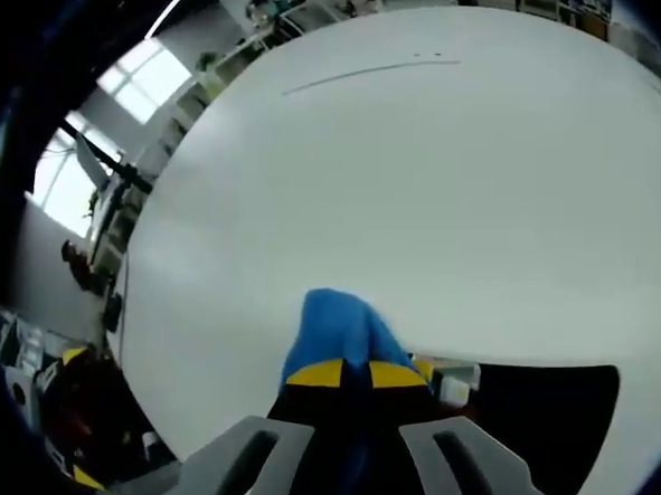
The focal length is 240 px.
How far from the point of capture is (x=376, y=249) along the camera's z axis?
160 millimetres

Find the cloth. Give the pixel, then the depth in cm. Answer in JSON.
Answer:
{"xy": [337, 329], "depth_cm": 12.1}

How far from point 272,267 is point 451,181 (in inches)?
6.27

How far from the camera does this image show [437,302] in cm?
12.8

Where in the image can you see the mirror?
(544, 413)

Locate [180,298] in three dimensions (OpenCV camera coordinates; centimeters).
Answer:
(-18.7, 6.1, 24.5)

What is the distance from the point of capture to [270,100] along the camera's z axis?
380 millimetres

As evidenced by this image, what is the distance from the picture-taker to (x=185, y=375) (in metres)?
0.19

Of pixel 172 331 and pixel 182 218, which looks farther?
pixel 182 218

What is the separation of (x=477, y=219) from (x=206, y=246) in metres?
0.28

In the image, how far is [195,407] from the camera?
17.3cm

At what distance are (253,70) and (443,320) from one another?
92.2 cm

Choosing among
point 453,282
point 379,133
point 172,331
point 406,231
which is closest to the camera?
point 453,282

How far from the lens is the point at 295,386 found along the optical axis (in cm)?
8.2

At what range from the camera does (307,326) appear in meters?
0.13

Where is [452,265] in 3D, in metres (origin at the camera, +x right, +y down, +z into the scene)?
(0.076, 0.011, 0.133)

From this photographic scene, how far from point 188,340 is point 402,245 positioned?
0.776ft

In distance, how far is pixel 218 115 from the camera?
509 mm

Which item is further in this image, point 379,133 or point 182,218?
point 182,218
